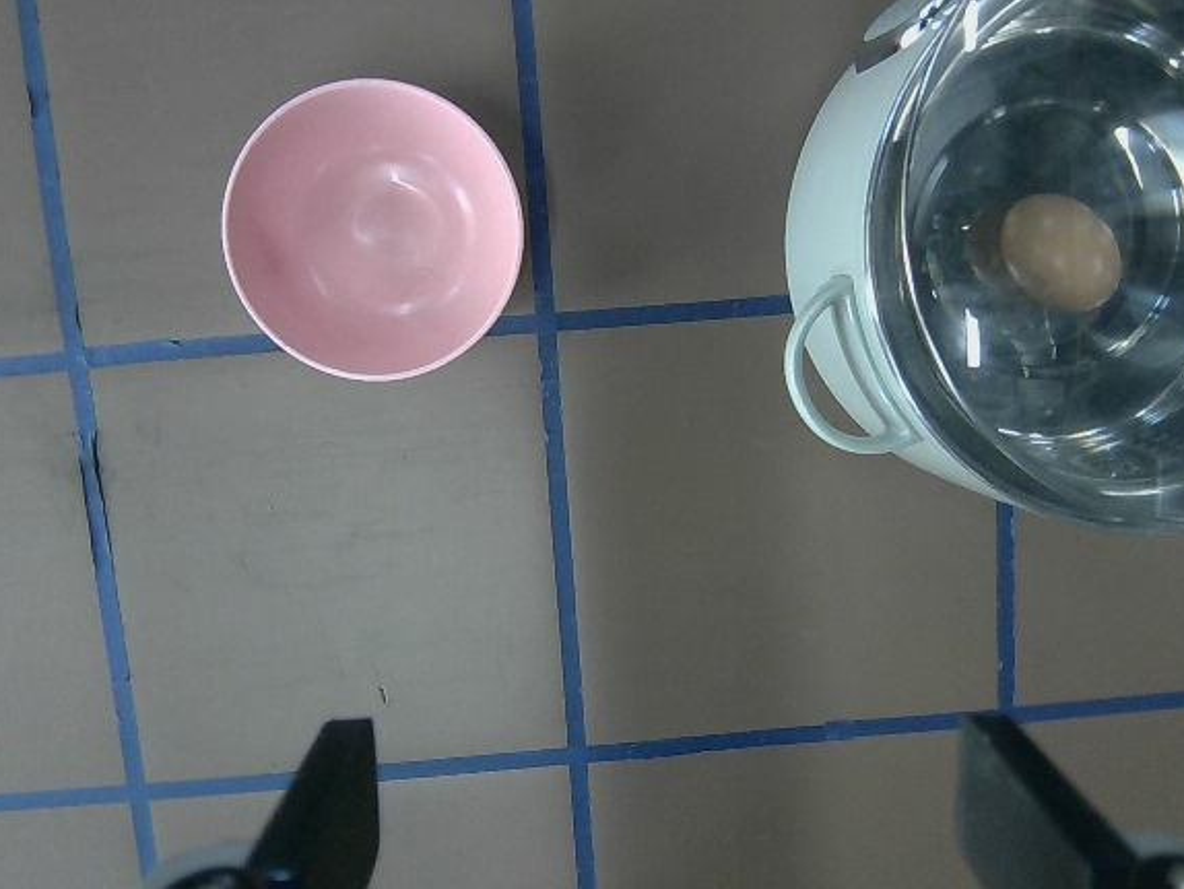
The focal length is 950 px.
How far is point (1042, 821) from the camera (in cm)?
11.7
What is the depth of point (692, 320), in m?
0.49
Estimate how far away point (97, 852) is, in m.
0.52
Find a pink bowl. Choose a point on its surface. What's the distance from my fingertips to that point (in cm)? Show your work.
Where the fingertips would meet: pixel (661, 739), depth: about 16.0 cm
Pink bowl: pixel (372, 213), depth: about 47.0 cm
Forward = object depth - fingertip depth = 47.0 - 16.0 = 31.0 cm
Right of the fingertips: about -11.9 cm
Down from the fingertips: about -14.7 cm
Straight-line distance = sqrt(forward^2 + right^2 + down^2) = sqrt(31.0^2 + (-11.9)^2 + (-14.7)^2) = 36.3 cm
